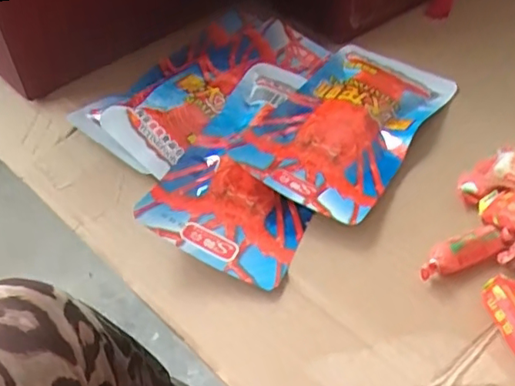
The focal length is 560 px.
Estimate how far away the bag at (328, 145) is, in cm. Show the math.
Opposite edges: (392, 58), (289, 199)
Physical span ≈ 13.1 cm
Span in pixels = √((392 − 289)² + (199 − 58)²) = 175 px
Depth = focal length × physical span / span in pixels = 560 × 13.1 / 175 = 41.9 cm
